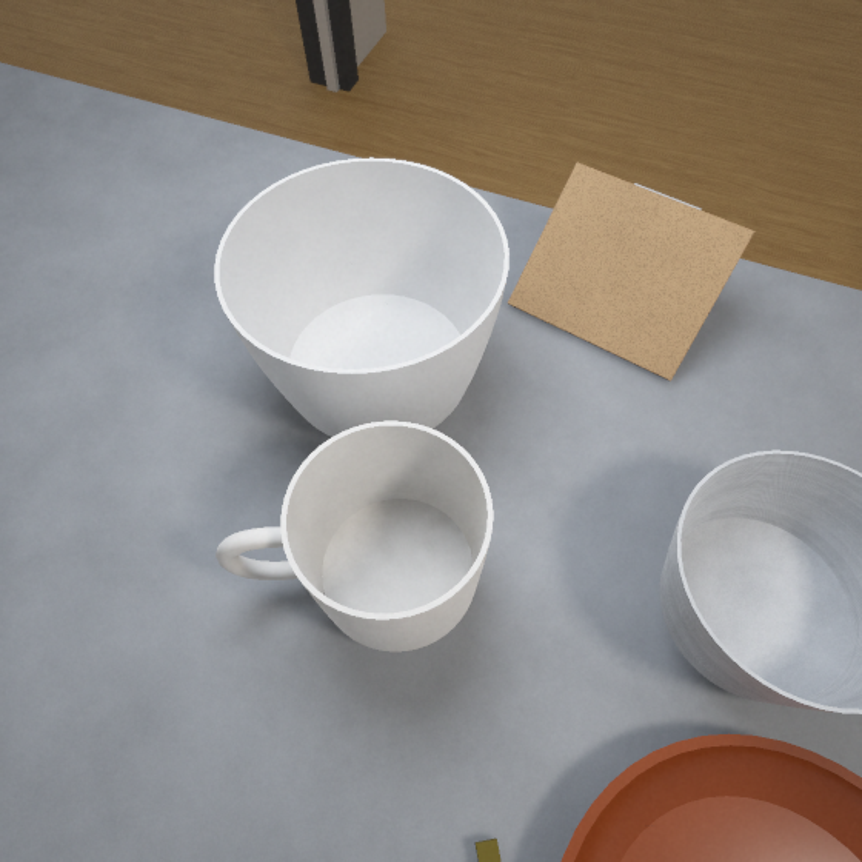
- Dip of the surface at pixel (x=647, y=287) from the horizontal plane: 37 deg
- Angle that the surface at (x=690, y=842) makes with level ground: 0 deg
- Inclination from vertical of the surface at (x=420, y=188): 5 deg
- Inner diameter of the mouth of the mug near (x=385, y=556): 3.6 inches
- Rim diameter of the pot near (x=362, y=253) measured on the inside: 6.1 inches
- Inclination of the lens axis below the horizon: 60 deg
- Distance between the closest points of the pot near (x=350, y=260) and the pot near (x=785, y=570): 5.1 inches
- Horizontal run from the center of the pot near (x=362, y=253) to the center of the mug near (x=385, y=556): 5.7 inches
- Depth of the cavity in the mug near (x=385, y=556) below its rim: 3.2 inches
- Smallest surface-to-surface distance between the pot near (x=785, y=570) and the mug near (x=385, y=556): 3.4 inches
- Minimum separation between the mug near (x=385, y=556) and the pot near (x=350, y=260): 0.7 inches
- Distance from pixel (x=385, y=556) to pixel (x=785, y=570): 8.8 inches
